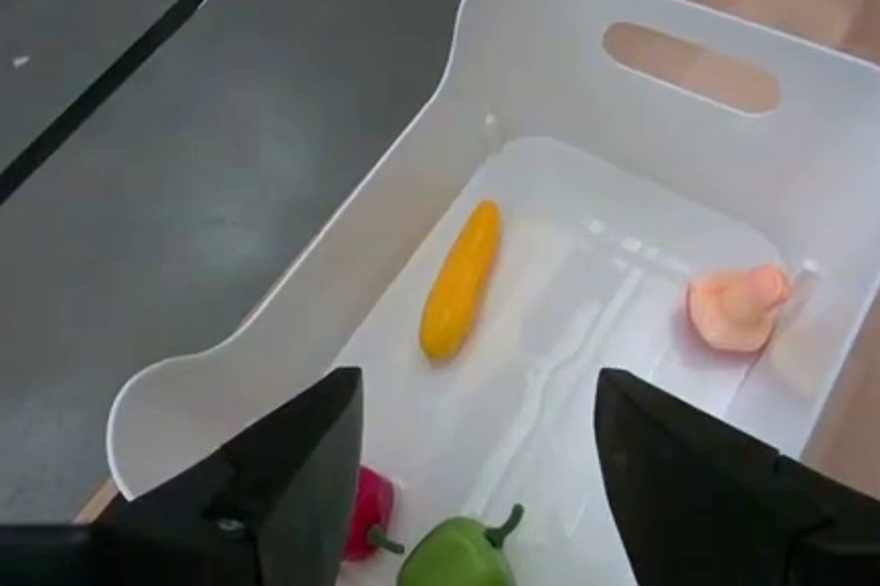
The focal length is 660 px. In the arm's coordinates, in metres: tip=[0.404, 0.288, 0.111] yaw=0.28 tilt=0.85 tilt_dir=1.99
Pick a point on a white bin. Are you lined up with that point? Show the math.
White bin: at (826, 112)
Where the gripper would land if it went straight down: (520, 506)
Gap right in the image ≈ 0.097 m
Gap up in the image ≈ 0.095 m
Image right, in the arm's axes = (cos(yaw), sin(yaw)) = (cos(0.28), sin(0.28)) = (0.961, 0.276)
Image up, in the arm's axes = (-sin(yaw), cos(yaw)) = (-0.276, 0.961)
Move = gap right × image right + gap up × image up = 0.097 × (0.961, 0.276) + 0.095 × (-0.276, 0.961) = (0.067, 0.118) m
Goal = tip + move = (0.404, 0.288) + (0.067, 0.118) = (0.471, 0.406) m
Distance to move = √(0.067² + 0.118²) = 0.136 m
Lined up (within 0.02 m)? 0.136 ≥ 0.02, so no
